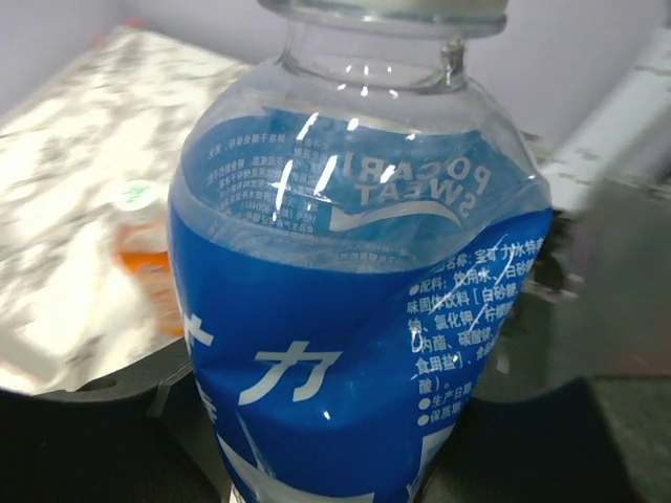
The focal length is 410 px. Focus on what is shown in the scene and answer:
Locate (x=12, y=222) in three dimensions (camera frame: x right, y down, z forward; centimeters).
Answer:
(-42.9, -4.5, 53.3)

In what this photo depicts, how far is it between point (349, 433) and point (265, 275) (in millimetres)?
27

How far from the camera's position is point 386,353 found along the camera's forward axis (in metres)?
0.064

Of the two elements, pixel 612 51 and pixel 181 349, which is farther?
pixel 612 51

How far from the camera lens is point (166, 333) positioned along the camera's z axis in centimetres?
47.8

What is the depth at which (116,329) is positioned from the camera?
18.78 inches

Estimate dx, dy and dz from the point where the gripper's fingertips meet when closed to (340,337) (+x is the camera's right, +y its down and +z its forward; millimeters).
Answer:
(7, -6, -84)

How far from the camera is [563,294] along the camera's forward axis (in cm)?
58.9

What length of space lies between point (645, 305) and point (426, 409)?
695mm

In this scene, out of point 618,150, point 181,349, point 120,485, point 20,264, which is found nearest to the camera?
point 120,485

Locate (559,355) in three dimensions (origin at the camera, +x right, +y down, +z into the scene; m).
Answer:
(0.290, 0.131, 0.537)

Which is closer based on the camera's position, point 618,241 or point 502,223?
point 502,223

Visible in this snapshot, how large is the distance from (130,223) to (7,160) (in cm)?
42.6

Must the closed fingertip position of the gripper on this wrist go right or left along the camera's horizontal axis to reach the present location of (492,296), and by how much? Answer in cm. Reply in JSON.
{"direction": "right", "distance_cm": 3.2}

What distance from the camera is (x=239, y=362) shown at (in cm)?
6.4

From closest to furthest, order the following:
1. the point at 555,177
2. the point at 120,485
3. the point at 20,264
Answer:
the point at 120,485 → the point at 555,177 → the point at 20,264

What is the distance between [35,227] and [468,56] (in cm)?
70.6

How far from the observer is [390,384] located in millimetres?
63

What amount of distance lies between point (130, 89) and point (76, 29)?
0.497ft

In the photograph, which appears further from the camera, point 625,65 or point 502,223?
point 625,65

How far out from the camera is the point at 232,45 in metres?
0.808

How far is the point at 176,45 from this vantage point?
30.95 inches

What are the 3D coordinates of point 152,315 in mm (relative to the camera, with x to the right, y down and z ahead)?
(-225, 71, 493)

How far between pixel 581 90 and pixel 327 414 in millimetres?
795

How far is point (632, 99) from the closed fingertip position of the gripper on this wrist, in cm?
41.9

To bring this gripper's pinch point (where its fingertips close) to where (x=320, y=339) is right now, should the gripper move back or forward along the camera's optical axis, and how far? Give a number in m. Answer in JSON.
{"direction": "back", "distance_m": 0.085}

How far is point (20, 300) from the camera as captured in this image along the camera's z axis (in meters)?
0.479
